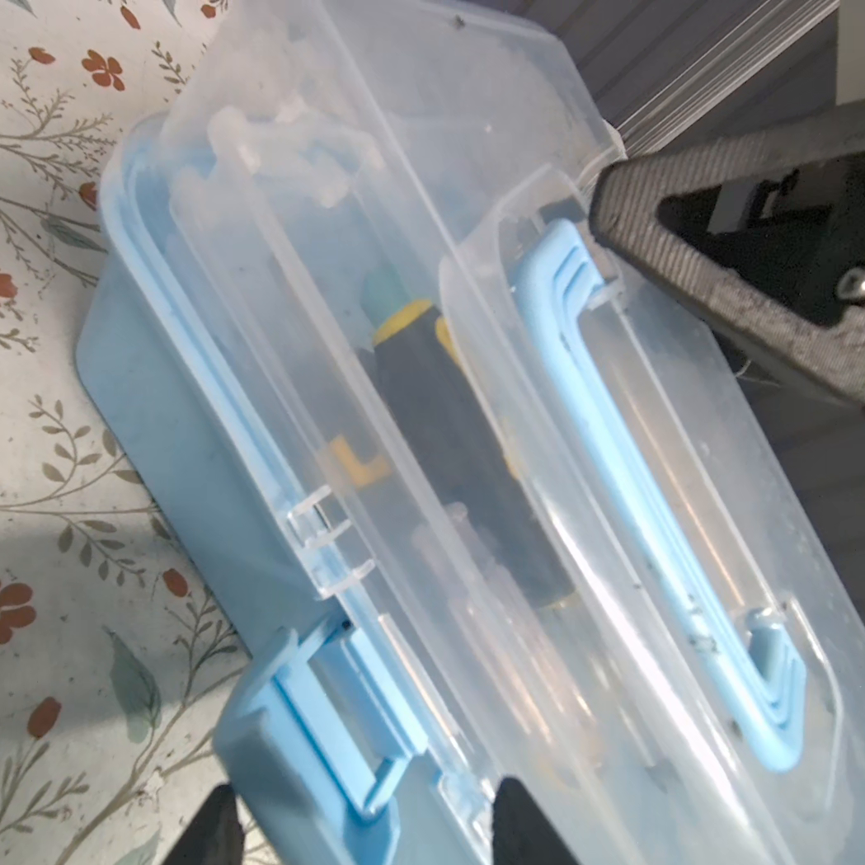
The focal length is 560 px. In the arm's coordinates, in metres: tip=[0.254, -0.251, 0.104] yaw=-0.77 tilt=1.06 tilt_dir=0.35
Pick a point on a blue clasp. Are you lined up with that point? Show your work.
Blue clasp: at (308, 773)
Going straight down, the gripper lands at: (336, 814)
Gap right in the picture ≈ -0.008 m
Gap up in the picture ≈ 0.006 m
Picture right, in the arm's axes = (cos(yaw), sin(yaw)) = (cos(-0.77), sin(-0.77)) = (0.718, -0.696)
Picture up, in the arm's axes = (-sin(yaw), cos(yaw)) = (0.696, 0.718)
Move = gap right × picture right + gap up × picture up = -0.008 × (0.718, -0.696) + 0.006 × (0.696, 0.718) = (-0.002, 0.010) m
Goal = tip + move = (0.254, -0.251) + (-0.002, 0.010) = (0.252, -0.241) m
Length of the move = √((-0.002)² + 0.010²) = 0.010 m
Lined up (within 0.02 m)? 0.010 < 0.02, so yes
